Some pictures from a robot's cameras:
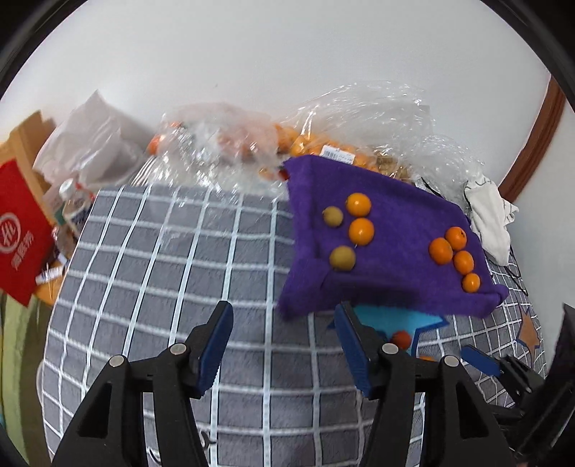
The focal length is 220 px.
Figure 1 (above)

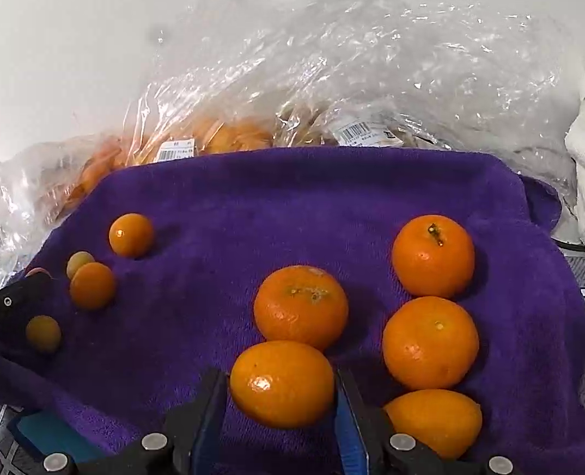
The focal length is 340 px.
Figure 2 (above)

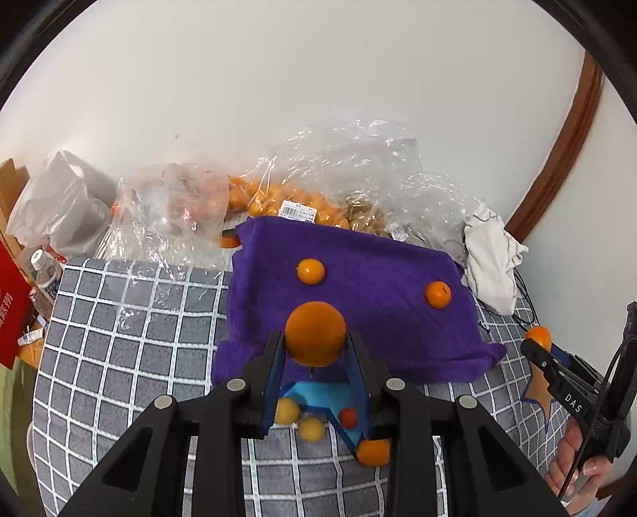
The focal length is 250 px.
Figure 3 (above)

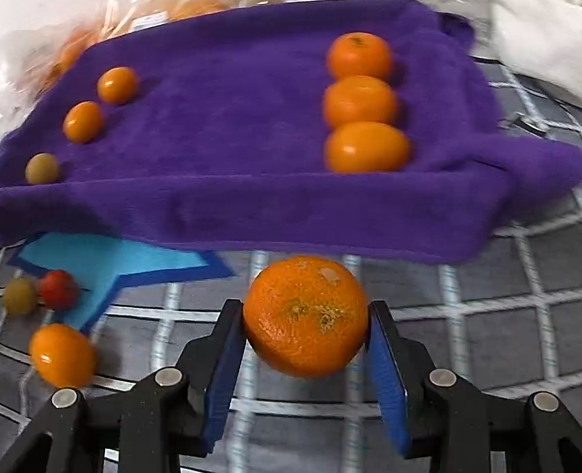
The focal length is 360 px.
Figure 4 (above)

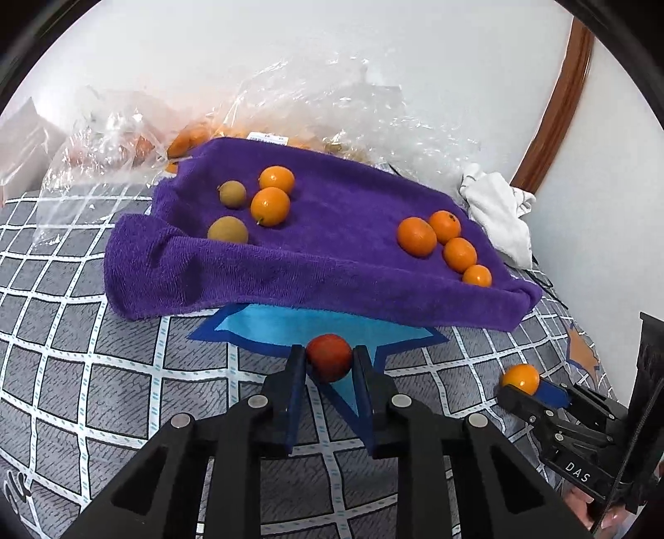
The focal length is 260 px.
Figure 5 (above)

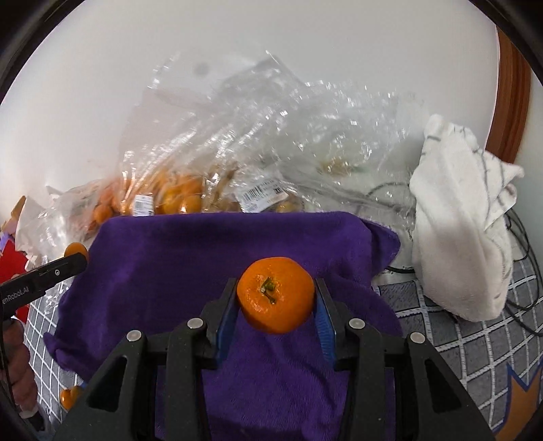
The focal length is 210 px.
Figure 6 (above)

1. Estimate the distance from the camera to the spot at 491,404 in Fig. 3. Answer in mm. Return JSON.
{"answer_mm": 257}
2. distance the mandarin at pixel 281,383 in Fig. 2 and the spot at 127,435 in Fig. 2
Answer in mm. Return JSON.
{"answer_mm": 64}
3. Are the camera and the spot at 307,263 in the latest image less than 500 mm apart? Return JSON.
{"answer": true}
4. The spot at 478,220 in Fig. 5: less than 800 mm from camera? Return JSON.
{"answer": true}
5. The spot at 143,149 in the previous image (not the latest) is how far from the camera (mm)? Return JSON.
{"answer_mm": 197}
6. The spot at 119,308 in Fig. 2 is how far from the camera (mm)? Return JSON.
{"answer_mm": 194}
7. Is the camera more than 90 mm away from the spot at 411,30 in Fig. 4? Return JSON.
{"answer": true}
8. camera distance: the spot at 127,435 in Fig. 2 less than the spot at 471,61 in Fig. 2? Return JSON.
{"answer": true}
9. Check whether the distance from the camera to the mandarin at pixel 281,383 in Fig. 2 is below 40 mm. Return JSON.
{"answer": false}
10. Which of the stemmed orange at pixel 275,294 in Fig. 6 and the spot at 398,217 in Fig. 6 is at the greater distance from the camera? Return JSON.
{"answer": "spot at 398,217 in Fig. 6"}
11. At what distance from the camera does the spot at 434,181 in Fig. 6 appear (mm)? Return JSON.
{"answer_mm": 159}
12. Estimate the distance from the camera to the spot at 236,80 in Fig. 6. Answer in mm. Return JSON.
{"answer_mm": 220}
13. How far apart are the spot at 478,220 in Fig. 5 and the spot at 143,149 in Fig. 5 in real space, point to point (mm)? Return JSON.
{"answer_mm": 482}
